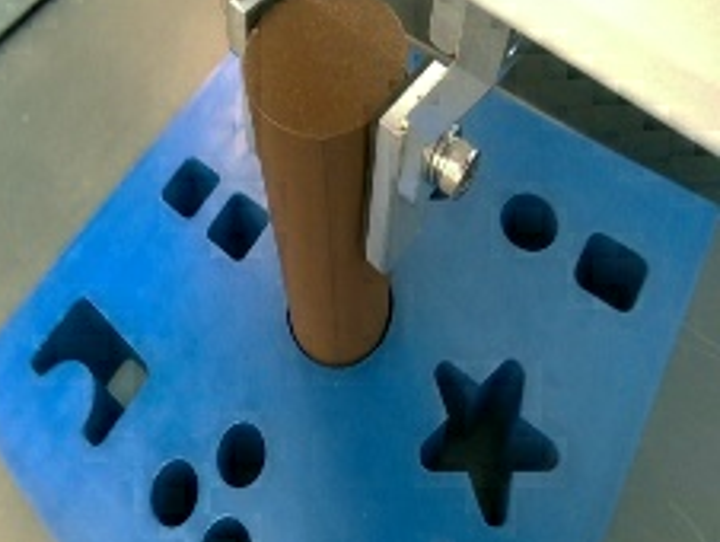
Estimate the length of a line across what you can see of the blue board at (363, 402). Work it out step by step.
Physical size ≈ 24.0 cm
Opposite edges: (41, 283), (617, 497)
Size in pixels = √((617 − 41)² + (497 − 283)²) = 614 px
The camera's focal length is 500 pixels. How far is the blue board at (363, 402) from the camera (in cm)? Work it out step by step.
Distance from the camera = focal length × physical size ÷ size in pixels = 500 × 24.0 ÷ 614 = 19.5 cm
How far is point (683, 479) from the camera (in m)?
0.204
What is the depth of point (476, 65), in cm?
10.4
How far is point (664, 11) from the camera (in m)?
0.063
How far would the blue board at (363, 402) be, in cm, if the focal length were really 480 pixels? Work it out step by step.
Distance from the camera = focal length × physical size ÷ size in pixels = 480 × 24.0 ÷ 614 = 18.8 cm
